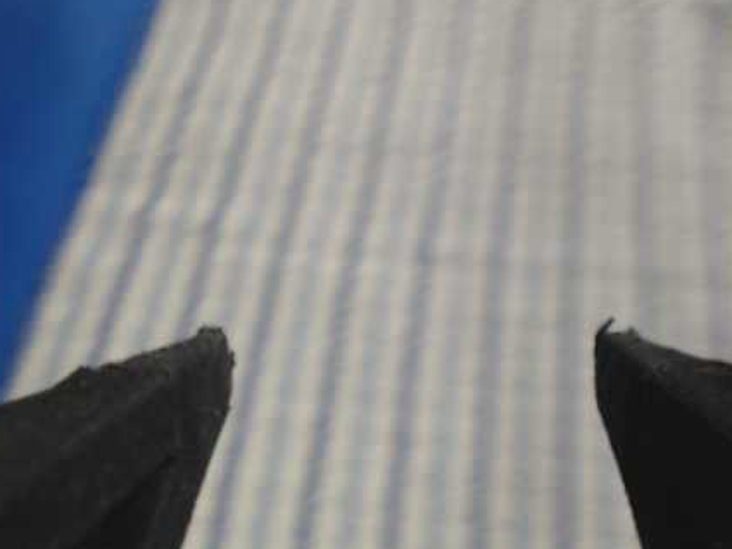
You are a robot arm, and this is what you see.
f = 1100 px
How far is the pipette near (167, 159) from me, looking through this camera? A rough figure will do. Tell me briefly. I can't find the pipette in this picture.
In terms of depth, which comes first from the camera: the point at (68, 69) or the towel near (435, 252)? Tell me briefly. Should be the towel near (435, 252).
